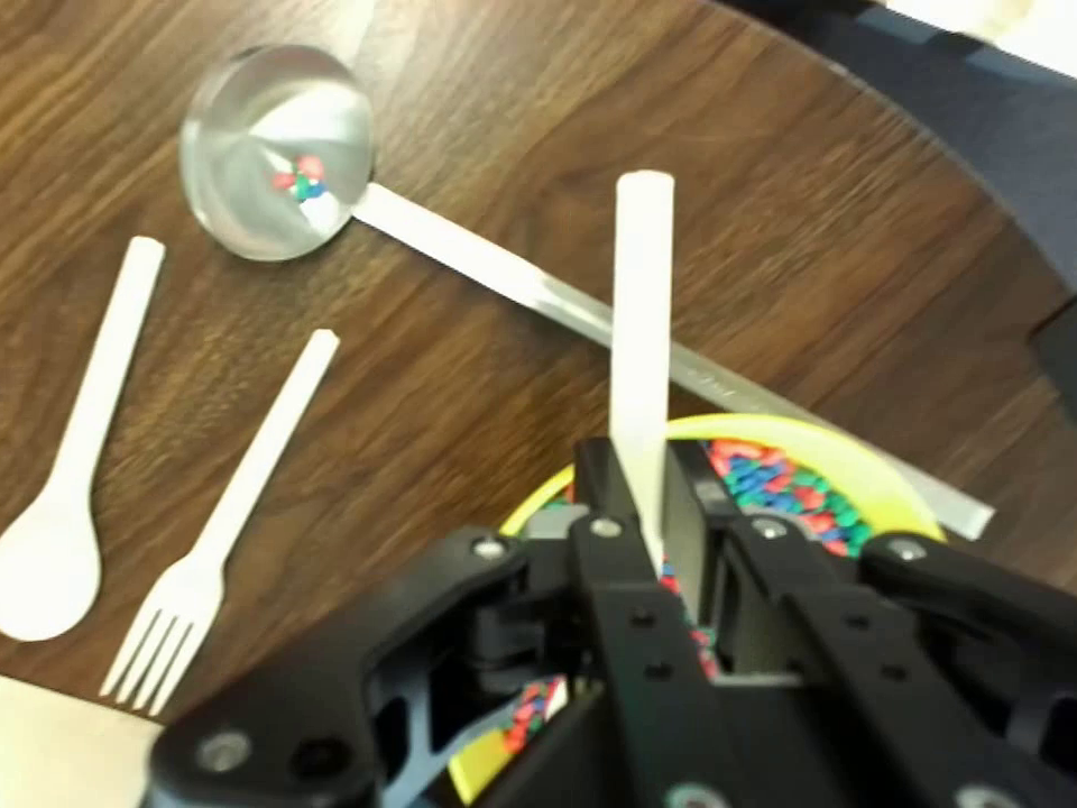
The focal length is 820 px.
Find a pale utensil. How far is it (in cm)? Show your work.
Location: (174, 618)
Endpoints: (136, 692), (324, 330)
Apparent span = √((324 - 136)² + (692 - 330)²) = 408 px
Physical span ≈ 15.5 cm
Distance from the camera = focal length × physical span / apparent span = 820 × 15.5 / 408 = 31.2 cm
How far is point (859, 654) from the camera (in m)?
0.091
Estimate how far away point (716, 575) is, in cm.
13.5
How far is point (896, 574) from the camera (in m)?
0.116
